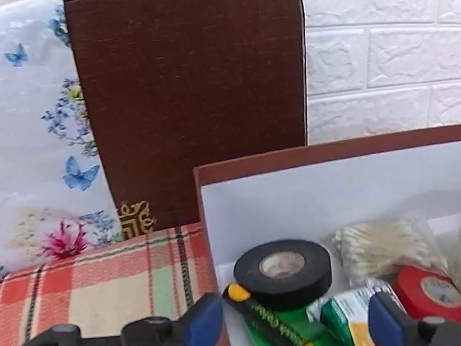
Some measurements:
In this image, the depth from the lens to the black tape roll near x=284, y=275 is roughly 31.9 cm.
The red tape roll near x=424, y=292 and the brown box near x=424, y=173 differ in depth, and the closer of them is the red tape roll.
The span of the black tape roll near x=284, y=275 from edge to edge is 7.2 cm.
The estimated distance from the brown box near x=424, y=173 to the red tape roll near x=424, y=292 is 11.8 cm.
